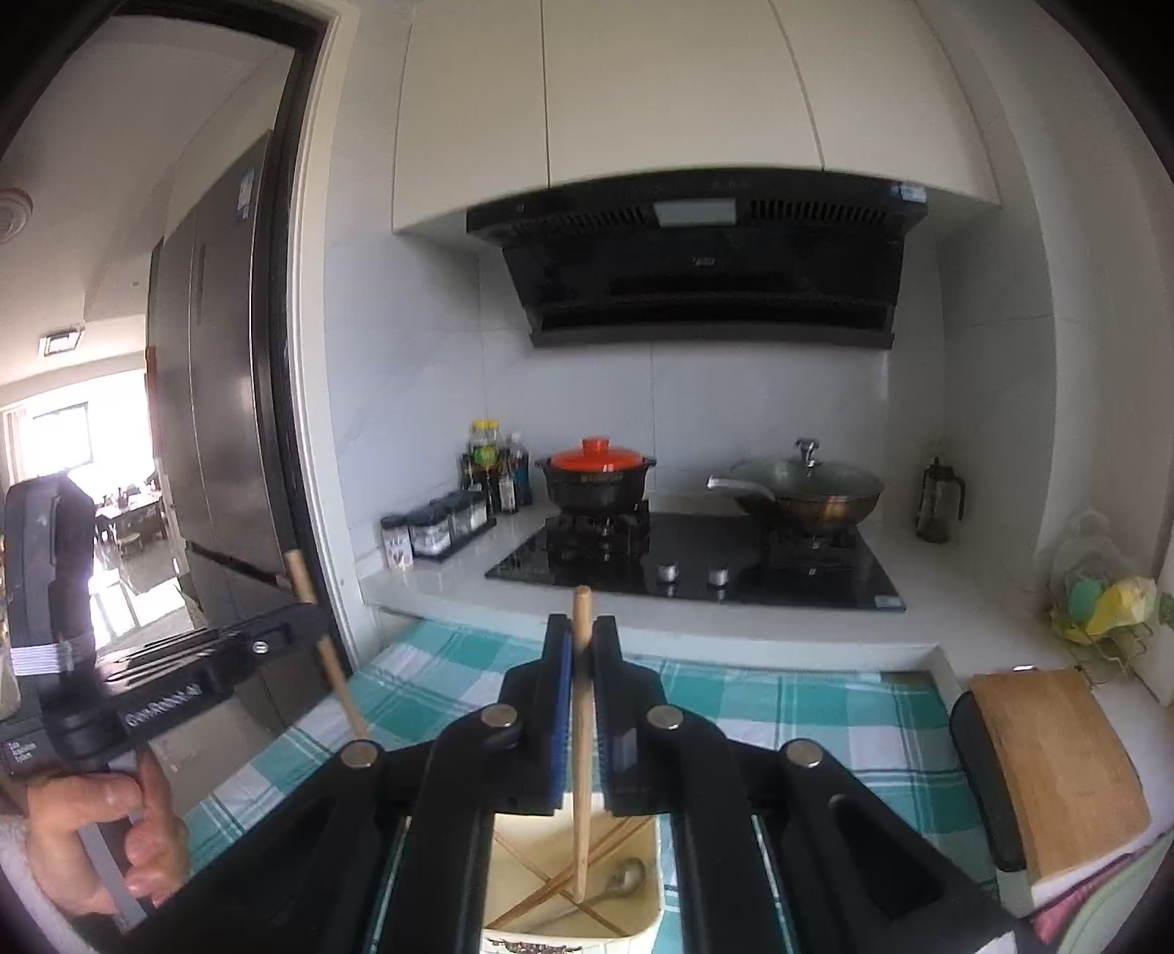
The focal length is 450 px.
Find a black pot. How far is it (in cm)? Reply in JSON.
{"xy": [577, 492], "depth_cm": 89.3}
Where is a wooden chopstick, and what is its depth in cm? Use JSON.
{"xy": [629, 826], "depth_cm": 27.9}
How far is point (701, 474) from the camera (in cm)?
113.3
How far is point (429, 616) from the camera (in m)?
0.78
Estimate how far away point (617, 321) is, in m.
1.01
